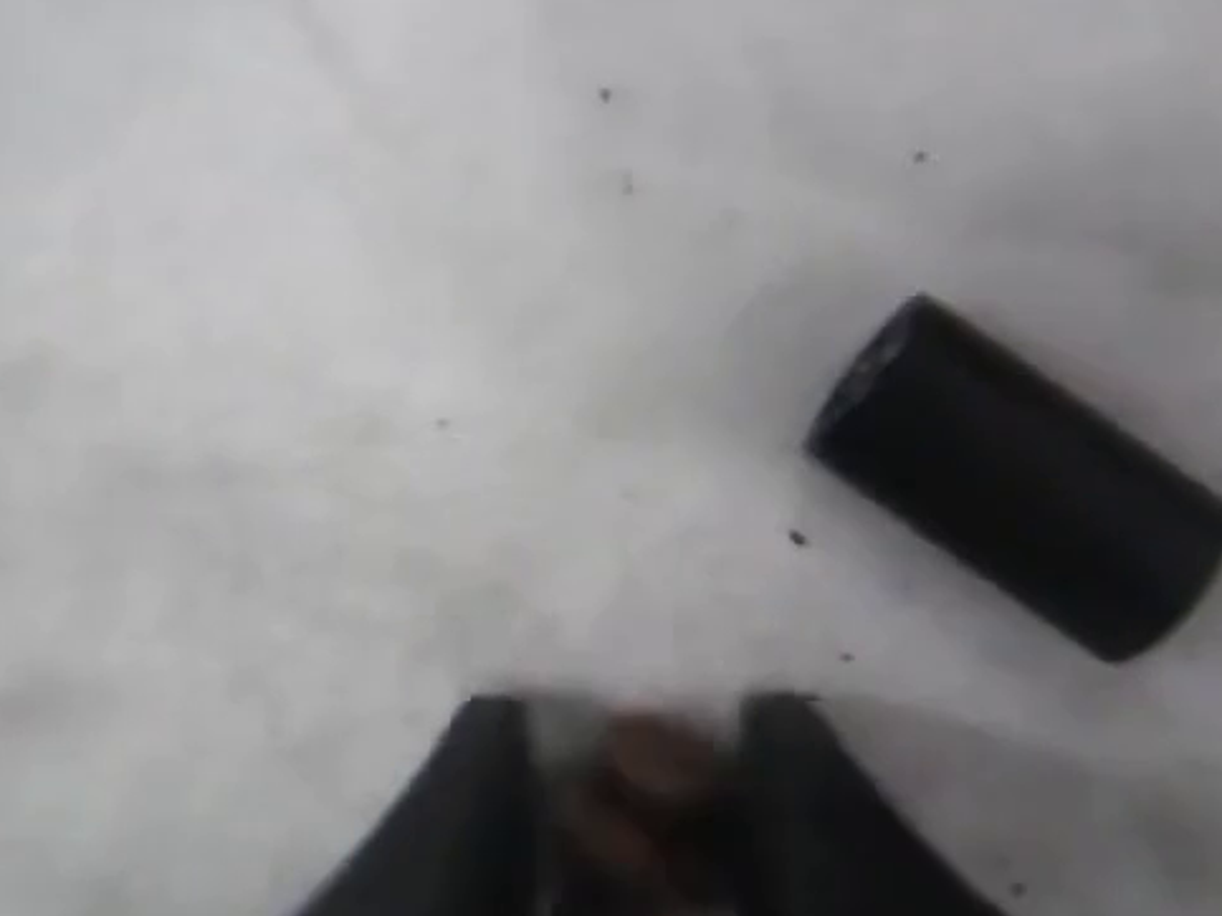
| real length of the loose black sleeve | 36 mm |
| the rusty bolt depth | 113 mm |
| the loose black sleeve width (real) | 18 mm |
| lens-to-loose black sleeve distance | 106 mm |
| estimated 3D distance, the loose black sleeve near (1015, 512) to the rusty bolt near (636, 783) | 42 mm |
